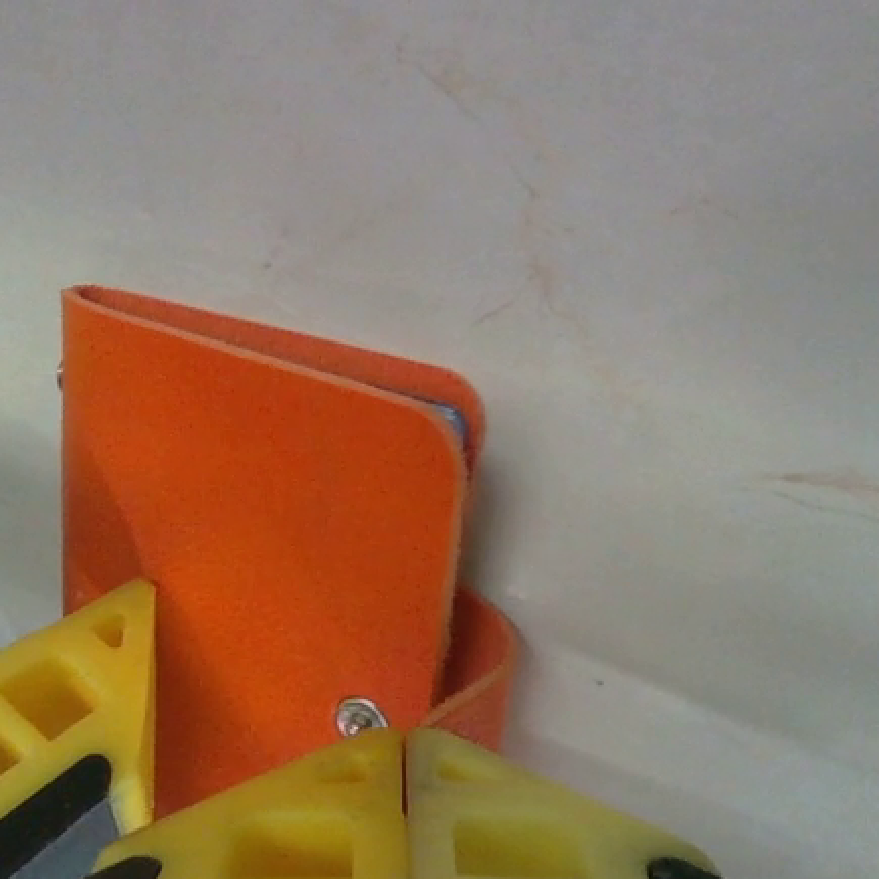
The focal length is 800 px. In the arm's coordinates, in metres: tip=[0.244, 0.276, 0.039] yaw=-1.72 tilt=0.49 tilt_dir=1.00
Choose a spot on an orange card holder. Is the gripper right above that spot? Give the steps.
Orange card holder: at (271, 473)
Spot straight below the gripper: (466, 691)
Gap right in the picture ≈ -0.028 m
Gap up in the picture ≈ 0.029 m
Picture right, in the arm's axes = (cos(yaw), sin(yaw)) = (cos(-1.72), sin(-1.72)) = (-0.149, -0.989)
Picture up, in the arm's axes = (-sin(yaw), cos(yaw)) = (0.989, -0.149)
Move = gap right × picture right + gap up × picture up = -0.028 × (-0.149, -0.989) + 0.029 × (0.989, -0.149) = (0.033, 0.023) m
New position = tip + move = (0.244, 0.276) + (0.033, 0.023) = (0.277, 0.299) m
Distance to move = √(0.033² + 0.023²) = 0.040 m
Lined up (within 0.02 m)? 0.040 ≥ 0.02, so no
